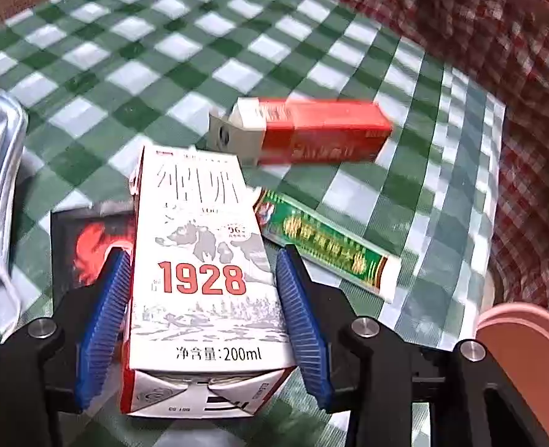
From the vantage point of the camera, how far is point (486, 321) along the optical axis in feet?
0.85

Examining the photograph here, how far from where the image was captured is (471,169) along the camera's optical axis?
0.946 feet

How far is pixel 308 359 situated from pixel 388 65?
34.0 centimetres

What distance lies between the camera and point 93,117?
8.81 inches

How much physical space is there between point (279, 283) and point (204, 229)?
0.03m

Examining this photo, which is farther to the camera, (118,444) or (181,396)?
(118,444)

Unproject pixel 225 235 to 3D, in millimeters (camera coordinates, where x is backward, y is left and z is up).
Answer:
(-133, 17, -4)

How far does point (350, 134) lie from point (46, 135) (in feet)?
0.65

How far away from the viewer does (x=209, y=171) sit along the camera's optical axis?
161 mm

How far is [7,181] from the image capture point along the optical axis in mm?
152

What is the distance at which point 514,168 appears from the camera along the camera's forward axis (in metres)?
0.57

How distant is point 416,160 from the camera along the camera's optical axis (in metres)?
0.27

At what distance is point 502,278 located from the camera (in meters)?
0.61

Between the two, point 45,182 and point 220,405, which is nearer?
point 220,405

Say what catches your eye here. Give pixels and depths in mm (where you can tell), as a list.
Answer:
- green tube box (326,242): 207 mm
- checked tablecloth (142,51): 272 mm
- pink tub (541,377)

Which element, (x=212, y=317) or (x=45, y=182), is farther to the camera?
(x=45, y=182)

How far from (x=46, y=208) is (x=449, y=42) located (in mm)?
722

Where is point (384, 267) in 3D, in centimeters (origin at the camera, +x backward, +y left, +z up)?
(-21.6, -6.5, -2.7)
